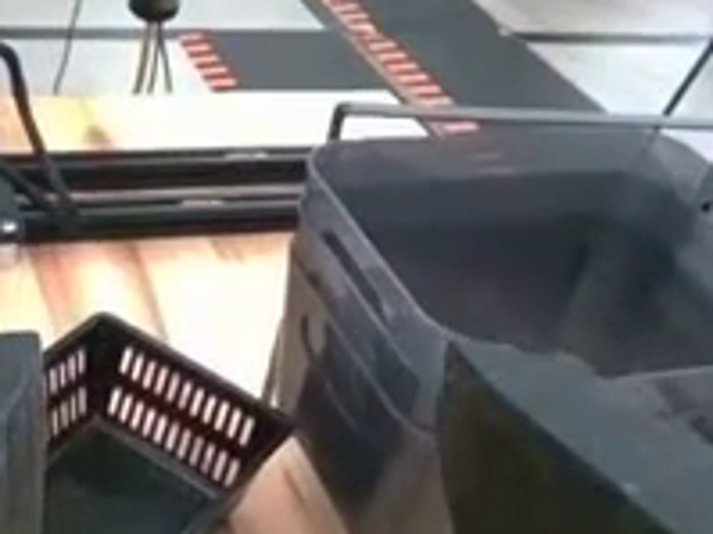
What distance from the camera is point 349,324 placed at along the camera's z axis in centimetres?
46.2

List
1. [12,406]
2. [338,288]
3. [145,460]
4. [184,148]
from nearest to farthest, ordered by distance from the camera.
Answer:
1. [12,406]
2. [338,288]
3. [145,460]
4. [184,148]

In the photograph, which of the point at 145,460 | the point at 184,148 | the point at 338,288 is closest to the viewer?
the point at 338,288

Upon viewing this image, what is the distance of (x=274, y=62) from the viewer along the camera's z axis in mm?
2754

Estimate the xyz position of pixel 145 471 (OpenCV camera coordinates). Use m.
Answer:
(-0.101, 0.097, 0.550)

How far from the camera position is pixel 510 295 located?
589 mm

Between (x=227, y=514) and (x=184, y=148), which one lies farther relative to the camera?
(x=184, y=148)

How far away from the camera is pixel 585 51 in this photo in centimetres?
322.6

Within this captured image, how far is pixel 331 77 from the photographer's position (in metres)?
2.77

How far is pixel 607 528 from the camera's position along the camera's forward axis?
0.08 meters

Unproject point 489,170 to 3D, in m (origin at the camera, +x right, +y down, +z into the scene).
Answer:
(0.058, -0.045, 0.545)

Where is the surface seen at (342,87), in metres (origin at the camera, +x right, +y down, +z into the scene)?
(-0.041, -0.420, 2.724)

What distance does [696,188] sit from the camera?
0.57 m

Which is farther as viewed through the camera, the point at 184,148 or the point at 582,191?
the point at 184,148

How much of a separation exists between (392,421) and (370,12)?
9.139ft

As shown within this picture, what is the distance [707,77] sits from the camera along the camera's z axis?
10.724ft

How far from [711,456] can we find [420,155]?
443 mm

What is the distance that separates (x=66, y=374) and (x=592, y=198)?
265 mm

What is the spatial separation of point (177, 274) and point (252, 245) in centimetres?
6.1

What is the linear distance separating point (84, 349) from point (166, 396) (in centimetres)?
4.5

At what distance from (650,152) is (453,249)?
0.11m

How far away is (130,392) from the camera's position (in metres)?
0.56

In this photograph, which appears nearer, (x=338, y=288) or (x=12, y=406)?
(x=12, y=406)
